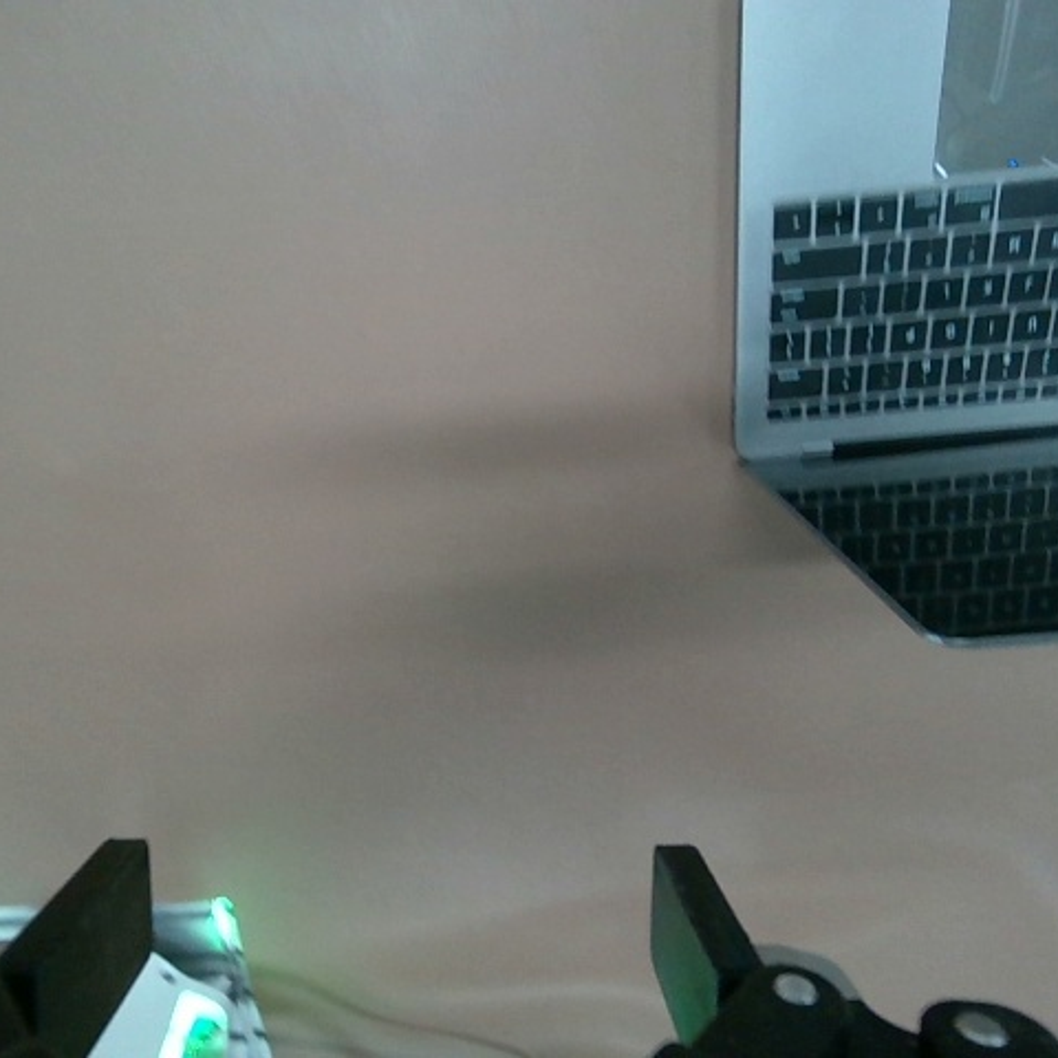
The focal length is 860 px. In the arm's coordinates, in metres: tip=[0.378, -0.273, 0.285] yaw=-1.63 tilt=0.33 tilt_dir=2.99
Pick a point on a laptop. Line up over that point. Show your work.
Laptop: at (948, 159)
Spot straight below the gripper: (453, 429)
Gap right in the image ≈ 0.220 m
Gap up in the image ≈ 0.119 m
Image right, in the arm's axes = (cos(yaw), sin(yaw)) = (cos(-1.63), sin(-1.63)) = (-0.059, -0.998)
Image up, in the arm's axes = (-sin(yaw), cos(yaw)) = (0.998, -0.059)
Move = gap right × image right + gap up × image up = 0.220 × (-0.059, -0.998) + 0.119 × (0.998, -0.059) = (0.106, -0.227) m
Goal = tip + move = (0.378, -0.273) + (0.106, -0.227) = (0.484, -0.500) m
Distance to move = √(0.106² + (-0.227)²) = 0.251 m
Lined up to begin with (within 0.02 m)? 0.251 ≥ 0.02, so no
